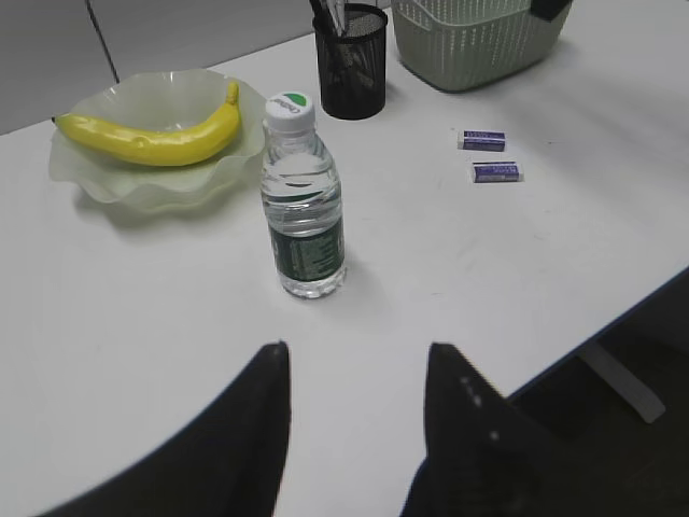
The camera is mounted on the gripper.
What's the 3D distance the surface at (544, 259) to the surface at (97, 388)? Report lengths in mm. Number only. 368
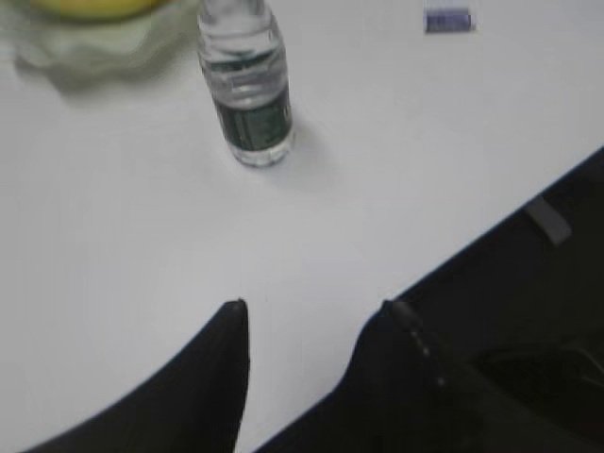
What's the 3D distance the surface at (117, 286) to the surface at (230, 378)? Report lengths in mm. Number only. 281
